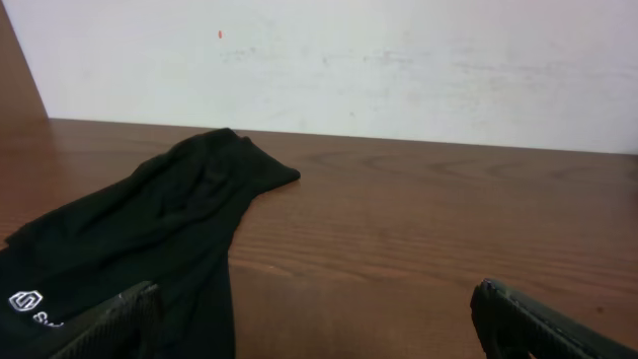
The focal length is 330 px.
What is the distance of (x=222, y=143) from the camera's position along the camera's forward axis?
53.5 centimetres

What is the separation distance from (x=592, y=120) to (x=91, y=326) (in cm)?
76.2

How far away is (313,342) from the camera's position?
26.1 centimetres

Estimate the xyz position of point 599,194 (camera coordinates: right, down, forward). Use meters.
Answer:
(0.417, 0.022, 0.483)

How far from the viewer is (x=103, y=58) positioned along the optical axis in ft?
1.867

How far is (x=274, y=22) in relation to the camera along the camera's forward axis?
20.88 inches

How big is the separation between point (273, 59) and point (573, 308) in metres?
0.519

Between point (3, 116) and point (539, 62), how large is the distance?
0.905 meters

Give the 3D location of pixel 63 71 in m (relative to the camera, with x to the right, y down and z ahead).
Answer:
(-0.457, -0.193, 0.583)

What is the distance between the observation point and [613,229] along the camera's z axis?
1.347ft

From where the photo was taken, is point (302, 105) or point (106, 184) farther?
point (302, 105)

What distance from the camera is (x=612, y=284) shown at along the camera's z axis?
329 mm

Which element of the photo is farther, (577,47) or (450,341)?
(577,47)

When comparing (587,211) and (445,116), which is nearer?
(587,211)

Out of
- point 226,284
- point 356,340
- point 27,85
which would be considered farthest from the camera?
point 27,85

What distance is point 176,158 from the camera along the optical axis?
0.457 metres

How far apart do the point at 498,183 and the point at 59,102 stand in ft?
2.573

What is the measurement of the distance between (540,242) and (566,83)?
13.37 inches

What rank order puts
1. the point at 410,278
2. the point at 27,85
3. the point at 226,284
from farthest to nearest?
1. the point at 27,85
2. the point at 410,278
3. the point at 226,284

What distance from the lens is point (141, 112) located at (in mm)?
616

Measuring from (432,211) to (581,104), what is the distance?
15.32 inches

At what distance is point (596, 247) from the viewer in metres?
0.378

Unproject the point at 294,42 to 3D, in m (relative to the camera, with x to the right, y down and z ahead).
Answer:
(-0.041, -0.227, 0.544)
